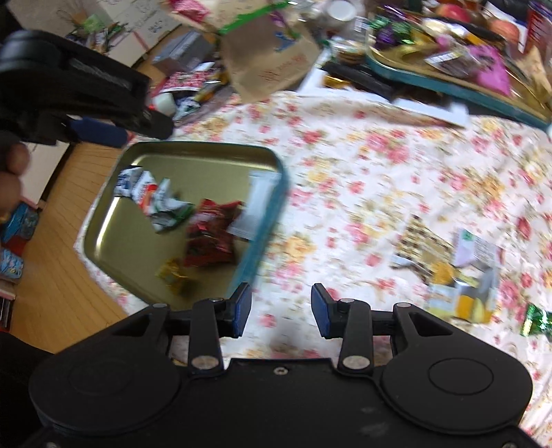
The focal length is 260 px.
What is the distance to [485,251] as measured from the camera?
6.98 inches

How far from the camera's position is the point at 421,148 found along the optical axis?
0.252m

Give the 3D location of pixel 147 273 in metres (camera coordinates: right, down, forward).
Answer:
(-0.173, 0.060, 0.296)

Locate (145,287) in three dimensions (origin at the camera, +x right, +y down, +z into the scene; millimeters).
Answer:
(-175, 78, 289)

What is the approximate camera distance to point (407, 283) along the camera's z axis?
0.207 m

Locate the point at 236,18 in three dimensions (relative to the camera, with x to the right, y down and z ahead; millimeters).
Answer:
(-64, -288, 265)

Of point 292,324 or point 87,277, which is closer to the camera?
point 292,324

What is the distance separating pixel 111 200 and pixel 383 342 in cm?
43.6

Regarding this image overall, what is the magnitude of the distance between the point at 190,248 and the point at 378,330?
0.218 metres

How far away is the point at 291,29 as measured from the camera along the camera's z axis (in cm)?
30.6

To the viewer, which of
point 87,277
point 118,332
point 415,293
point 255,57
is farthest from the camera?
point 87,277

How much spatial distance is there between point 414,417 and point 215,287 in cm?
24.7

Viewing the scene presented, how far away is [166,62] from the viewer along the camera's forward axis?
376 mm

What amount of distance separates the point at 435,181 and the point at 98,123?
0.312m

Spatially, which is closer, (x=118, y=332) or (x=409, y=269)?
(x=118, y=332)

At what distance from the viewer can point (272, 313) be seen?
0.233m

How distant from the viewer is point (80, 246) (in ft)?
1.192

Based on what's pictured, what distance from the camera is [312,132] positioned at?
0.305 meters

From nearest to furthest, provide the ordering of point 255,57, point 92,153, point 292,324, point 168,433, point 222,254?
point 168,433, point 292,324, point 222,254, point 255,57, point 92,153

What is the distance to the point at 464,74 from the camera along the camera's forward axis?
197 millimetres

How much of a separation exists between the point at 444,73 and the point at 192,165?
353 millimetres

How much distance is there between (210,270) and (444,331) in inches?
9.54

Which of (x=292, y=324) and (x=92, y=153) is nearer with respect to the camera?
(x=292, y=324)
